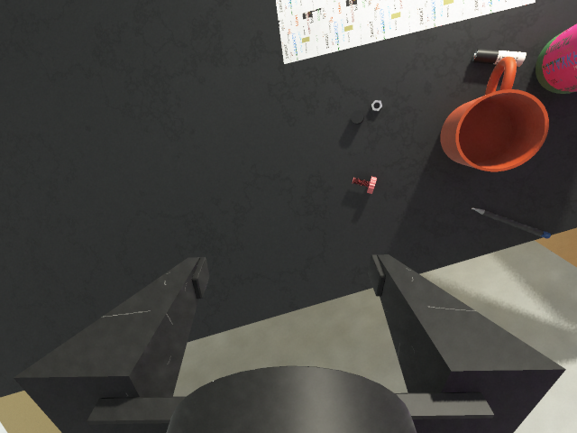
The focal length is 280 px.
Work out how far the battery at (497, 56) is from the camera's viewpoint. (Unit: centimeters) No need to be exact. Around 33 centimeters.
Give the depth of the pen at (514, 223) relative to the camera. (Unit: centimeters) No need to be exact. Roughly 37 centimeters.
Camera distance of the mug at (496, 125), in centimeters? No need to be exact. Maybe 35 centimeters.
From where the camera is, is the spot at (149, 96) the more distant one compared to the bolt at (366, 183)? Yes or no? Yes.
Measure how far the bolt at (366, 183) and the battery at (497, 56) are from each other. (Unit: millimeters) Close to 204 millimeters.
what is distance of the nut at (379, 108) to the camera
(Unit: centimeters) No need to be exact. Its depth is about 38 centimeters.
